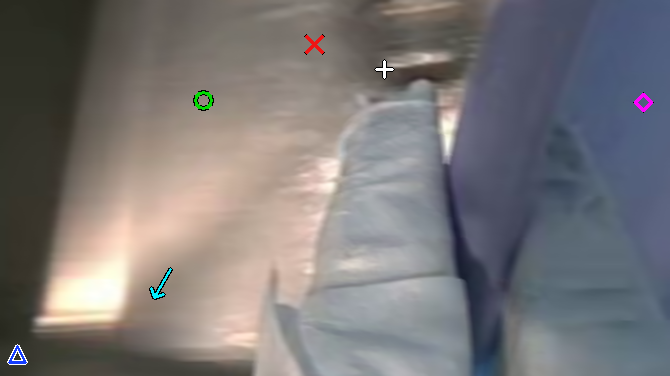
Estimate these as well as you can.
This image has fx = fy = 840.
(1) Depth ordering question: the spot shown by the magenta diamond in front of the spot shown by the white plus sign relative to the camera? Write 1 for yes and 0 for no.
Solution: 1
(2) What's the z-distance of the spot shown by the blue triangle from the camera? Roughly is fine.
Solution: 587 mm.
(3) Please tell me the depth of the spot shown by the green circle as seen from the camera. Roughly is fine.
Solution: 675 mm.
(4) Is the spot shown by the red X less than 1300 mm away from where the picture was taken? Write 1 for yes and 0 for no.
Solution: 1
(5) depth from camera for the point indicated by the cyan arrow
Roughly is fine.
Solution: 664 mm.
